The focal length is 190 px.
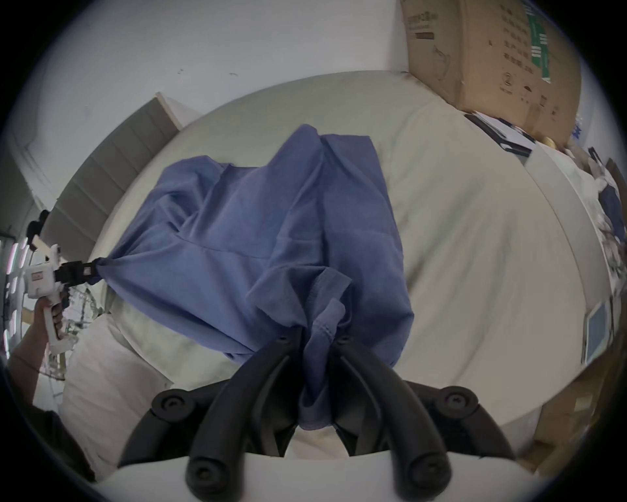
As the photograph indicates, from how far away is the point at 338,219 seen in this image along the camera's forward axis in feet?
0.561

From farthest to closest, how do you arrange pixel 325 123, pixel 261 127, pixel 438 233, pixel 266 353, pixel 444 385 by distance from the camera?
1. pixel 261 127
2. pixel 325 123
3. pixel 438 233
4. pixel 444 385
5. pixel 266 353

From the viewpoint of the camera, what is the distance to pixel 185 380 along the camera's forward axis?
150mm

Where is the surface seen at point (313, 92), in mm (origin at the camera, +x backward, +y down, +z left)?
(-462, -519, 1)

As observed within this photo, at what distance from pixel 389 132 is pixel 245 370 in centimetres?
35.3

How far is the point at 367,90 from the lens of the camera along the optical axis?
1.293ft

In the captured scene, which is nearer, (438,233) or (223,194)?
(438,233)

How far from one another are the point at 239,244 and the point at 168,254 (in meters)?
0.113

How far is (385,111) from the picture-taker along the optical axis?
0.298 m

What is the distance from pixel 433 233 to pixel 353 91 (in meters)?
0.508

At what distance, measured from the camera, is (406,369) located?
0.371ft

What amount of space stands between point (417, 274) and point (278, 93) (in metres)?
0.820

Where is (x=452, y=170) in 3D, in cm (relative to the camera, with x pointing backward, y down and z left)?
(-19.2, -11.1, -19.1)

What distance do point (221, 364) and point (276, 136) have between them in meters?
0.385

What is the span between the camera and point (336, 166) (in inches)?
7.90

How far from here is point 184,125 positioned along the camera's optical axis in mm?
947

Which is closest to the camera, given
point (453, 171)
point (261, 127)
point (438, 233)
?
point (438, 233)

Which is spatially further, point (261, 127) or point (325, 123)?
point (261, 127)

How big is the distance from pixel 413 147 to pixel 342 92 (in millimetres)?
372

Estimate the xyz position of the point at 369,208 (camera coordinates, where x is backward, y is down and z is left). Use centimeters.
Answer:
(-17.0, -4.2, -5.4)

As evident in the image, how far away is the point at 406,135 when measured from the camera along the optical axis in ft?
0.803

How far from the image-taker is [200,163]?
266mm
